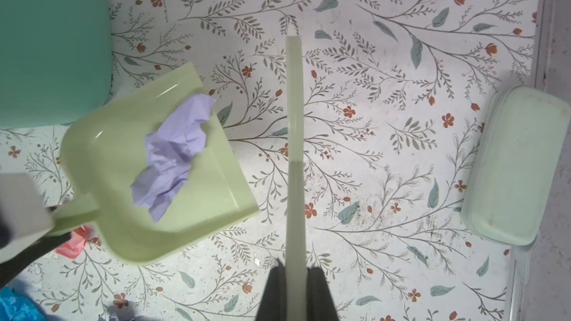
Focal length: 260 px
What's the biggest dimension of the pale green case at 526,124 in cm? Leave out the unit.
16.7

When you look at this photo, can you tell me which of the two, the thin pale green brush or the lilac paper scrap at 176,141, is positioned farther away from the camera that took it?
lilac paper scrap

